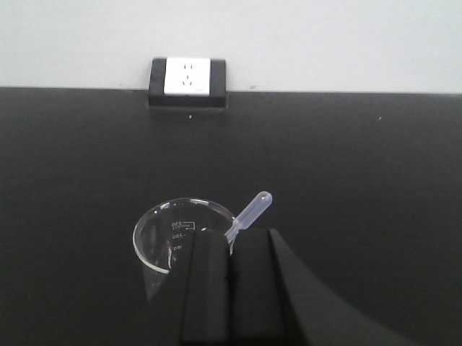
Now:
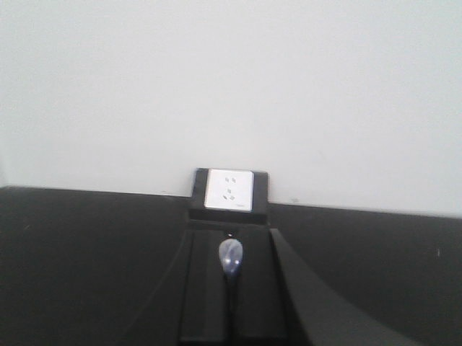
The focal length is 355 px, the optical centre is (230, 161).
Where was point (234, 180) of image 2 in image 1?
[192, 67]
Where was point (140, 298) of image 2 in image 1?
[107, 165]
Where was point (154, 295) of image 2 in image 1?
on the gripper
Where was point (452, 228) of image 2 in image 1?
[395, 103]
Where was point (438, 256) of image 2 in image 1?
[379, 123]
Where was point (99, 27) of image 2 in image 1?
out of view
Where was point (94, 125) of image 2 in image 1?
[39, 13]
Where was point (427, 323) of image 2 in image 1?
[365, 169]
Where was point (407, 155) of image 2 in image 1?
[356, 33]
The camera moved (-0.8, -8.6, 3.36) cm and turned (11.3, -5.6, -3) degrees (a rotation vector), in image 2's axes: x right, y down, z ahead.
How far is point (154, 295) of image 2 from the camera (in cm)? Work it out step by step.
Match in image 1: it moves with the camera, so can't triangulate
Depth ~ 8.7 cm
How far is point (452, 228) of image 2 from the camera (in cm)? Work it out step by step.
Match in image 1: (395, 103)
Lens distortion: small
Without the rotation = (395, 103) rotated by (-11.3, 5.6, 3) degrees = (438, 182)
Shift in y = 182 - 228 = -46 px
Pixels from centre = 182 - 161 = 21 px
Depth = (focal length * move down - pixels from centre * move ahead) / shift = (355 * (-8.6) - 21 * 3.36) / (-46) = (-3053 - 70.56) / (-46) = -3123.56 / (-46) = 67.9 cm
